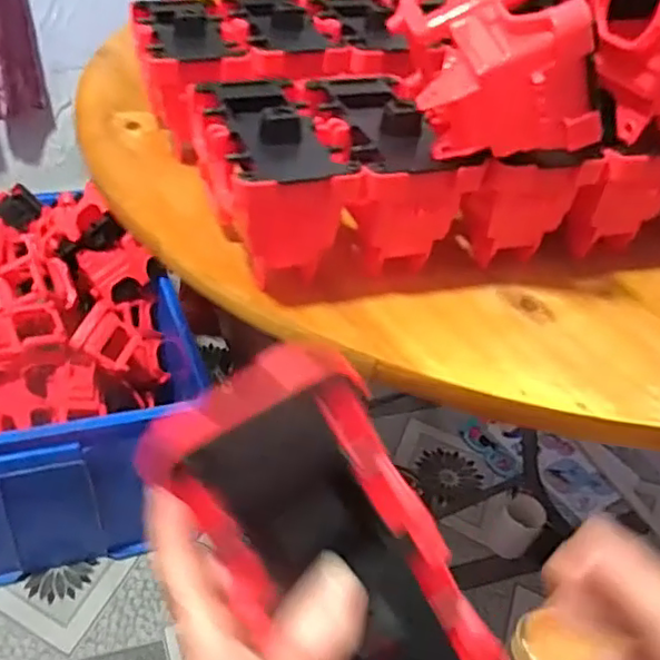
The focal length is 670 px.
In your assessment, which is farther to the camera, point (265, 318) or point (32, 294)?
point (32, 294)

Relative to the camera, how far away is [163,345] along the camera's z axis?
3.435 feet

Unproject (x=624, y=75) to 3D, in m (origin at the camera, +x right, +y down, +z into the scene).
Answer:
(0.180, -0.154, 0.454)

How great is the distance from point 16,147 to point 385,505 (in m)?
1.530

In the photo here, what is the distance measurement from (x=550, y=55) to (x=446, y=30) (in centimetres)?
8.5

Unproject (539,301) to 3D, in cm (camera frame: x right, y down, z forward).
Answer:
(14.4, -1.8, 48.9)

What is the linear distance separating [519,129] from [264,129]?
15.1cm

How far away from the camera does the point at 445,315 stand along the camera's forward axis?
18.07 inches

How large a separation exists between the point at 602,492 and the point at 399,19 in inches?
40.32

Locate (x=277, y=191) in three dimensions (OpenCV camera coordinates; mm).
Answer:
(-31, -79, 402)

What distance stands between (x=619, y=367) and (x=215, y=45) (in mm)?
396

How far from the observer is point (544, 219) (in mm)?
485

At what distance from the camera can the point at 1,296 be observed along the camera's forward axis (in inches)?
36.51

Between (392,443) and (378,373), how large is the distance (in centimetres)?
92.3

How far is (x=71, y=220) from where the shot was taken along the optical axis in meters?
1.058

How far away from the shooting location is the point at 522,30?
393 millimetres

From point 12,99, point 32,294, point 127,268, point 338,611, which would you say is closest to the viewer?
point 338,611

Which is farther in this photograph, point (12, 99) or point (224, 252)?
point (12, 99)

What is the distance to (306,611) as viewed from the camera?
22.4 cm

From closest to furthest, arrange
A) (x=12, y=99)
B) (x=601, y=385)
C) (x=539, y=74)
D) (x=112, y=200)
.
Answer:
(x=539, y=74) < (x=601, y=385) < (x=112, y=200) < (x=12, y=99)

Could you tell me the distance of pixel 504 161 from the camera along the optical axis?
1.438ft

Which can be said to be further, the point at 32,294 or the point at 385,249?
the point at 32,294

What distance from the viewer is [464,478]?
127.9 cm
